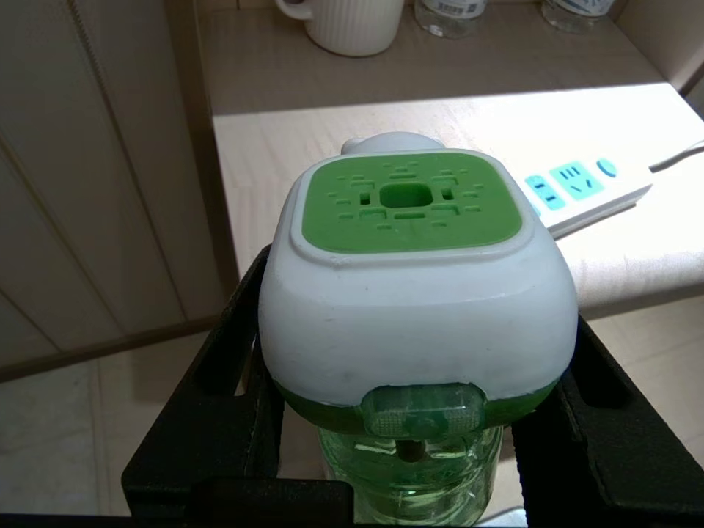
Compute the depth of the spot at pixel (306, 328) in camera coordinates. approx. 0.079 m
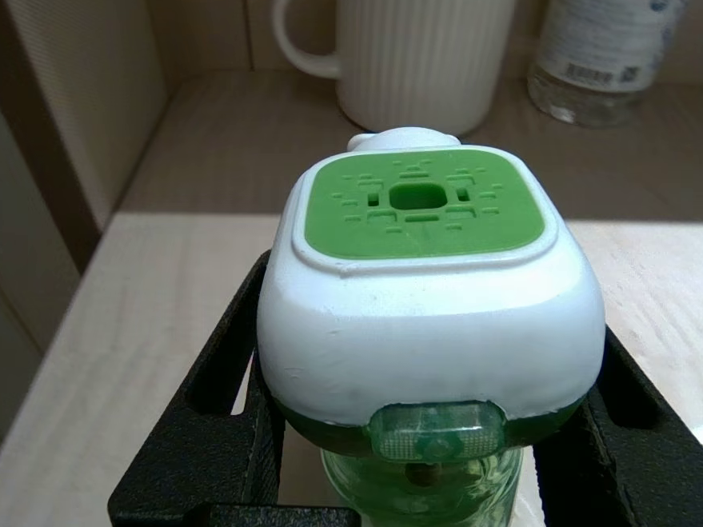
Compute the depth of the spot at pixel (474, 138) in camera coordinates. approx. 0.289 m
